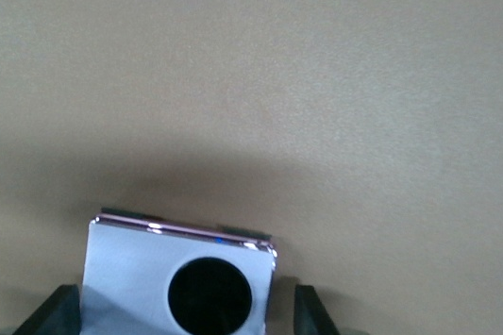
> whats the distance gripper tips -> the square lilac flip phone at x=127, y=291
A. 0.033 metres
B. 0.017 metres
A.
